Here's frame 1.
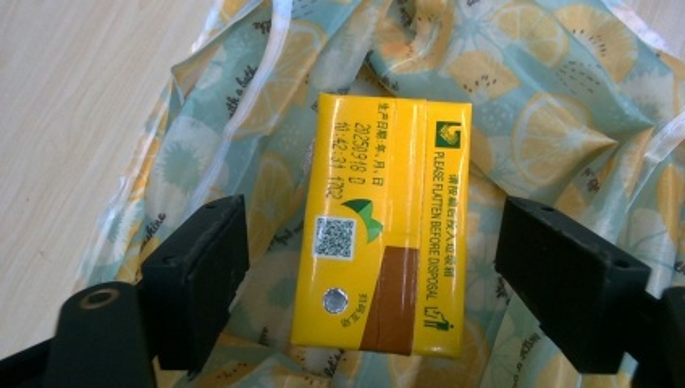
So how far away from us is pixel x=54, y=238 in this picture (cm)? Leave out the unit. 20.4
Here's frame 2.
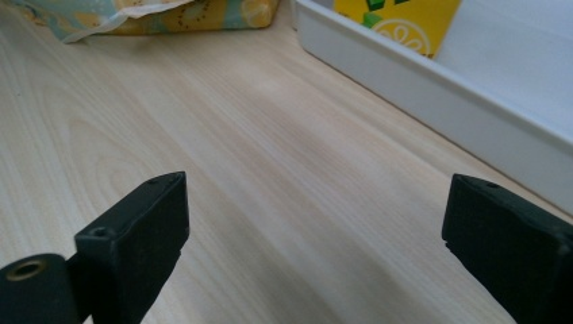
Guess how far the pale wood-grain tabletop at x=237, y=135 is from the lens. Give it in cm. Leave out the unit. 16.5
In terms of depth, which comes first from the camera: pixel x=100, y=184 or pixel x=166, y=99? pixel x=100, y=184
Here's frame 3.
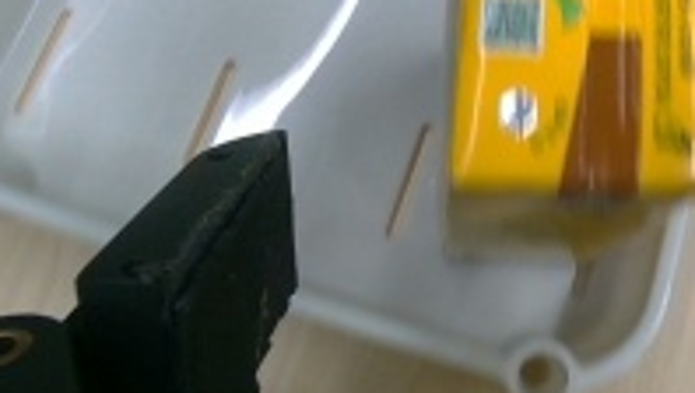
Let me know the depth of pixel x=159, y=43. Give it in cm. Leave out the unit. 24.9
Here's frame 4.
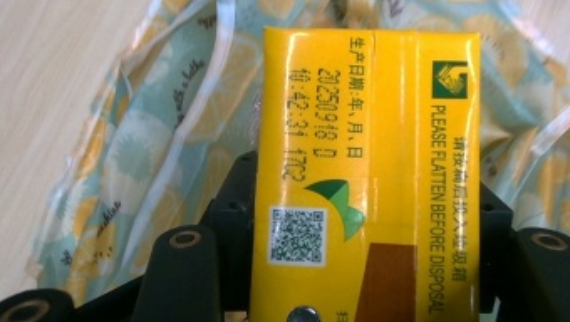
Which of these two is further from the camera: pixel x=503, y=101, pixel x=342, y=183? pixel x=503, y=101
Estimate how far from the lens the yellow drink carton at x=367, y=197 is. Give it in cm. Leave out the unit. 6.9
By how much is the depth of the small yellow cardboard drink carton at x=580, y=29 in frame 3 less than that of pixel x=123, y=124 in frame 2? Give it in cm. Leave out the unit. 6.0
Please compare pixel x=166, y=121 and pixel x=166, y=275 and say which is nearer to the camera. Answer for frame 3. pixel x=166, y=275
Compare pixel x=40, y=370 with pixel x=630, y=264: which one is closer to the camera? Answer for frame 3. pixel x=40, y=370
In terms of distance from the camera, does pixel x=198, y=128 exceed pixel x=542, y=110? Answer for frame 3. Yep.
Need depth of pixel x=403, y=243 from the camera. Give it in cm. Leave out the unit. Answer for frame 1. 8.4
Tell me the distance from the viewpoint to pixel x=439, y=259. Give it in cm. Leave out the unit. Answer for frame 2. 12.6
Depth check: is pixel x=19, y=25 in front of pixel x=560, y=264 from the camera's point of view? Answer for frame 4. Nope.
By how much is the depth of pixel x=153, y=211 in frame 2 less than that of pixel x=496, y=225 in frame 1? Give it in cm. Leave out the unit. 11.6
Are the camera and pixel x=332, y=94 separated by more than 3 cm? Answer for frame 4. Yep.
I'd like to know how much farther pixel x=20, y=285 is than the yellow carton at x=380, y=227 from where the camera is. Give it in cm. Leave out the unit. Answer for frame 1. 11.6
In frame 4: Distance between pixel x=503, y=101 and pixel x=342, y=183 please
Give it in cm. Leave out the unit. 14.3
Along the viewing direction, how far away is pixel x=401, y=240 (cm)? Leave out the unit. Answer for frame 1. 8.4
